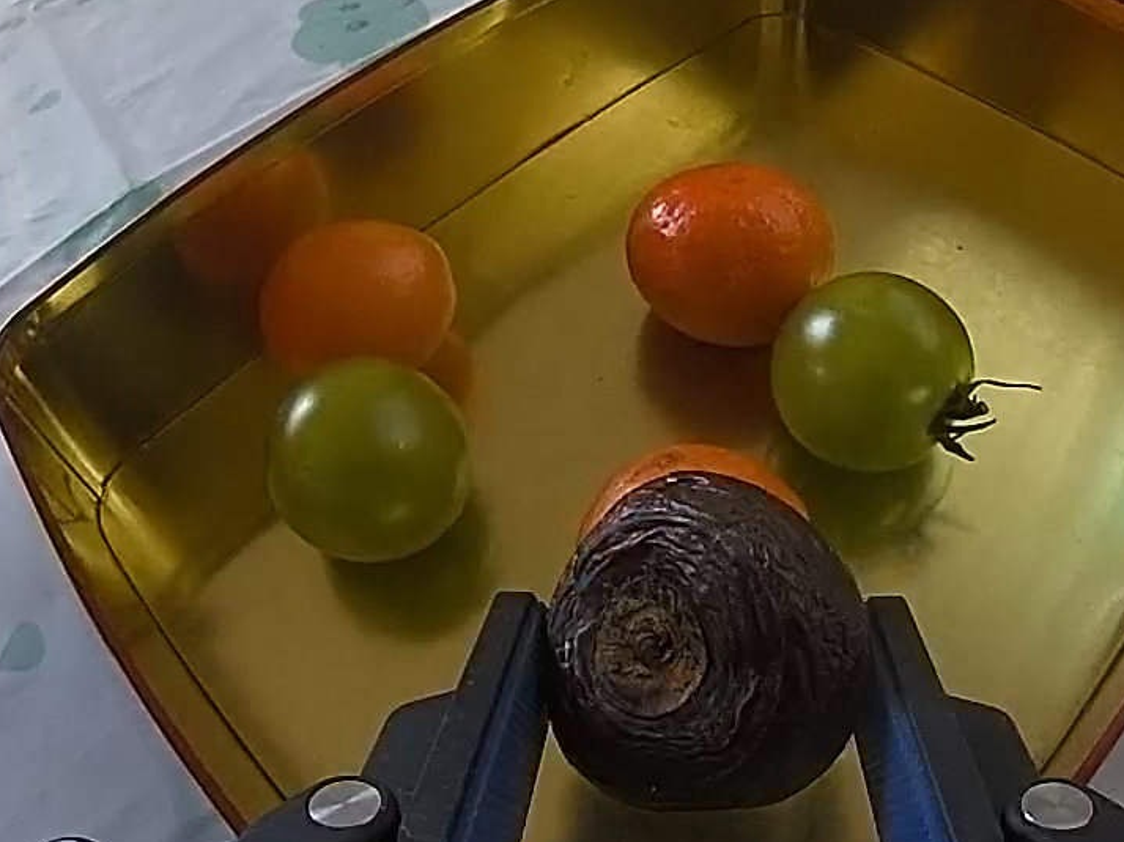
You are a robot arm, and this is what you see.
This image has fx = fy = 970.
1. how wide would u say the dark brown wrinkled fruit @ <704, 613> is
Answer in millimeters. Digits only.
36
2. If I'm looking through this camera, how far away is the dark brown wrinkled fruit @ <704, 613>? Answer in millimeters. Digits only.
103
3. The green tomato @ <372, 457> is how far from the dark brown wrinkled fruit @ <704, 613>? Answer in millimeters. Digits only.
73
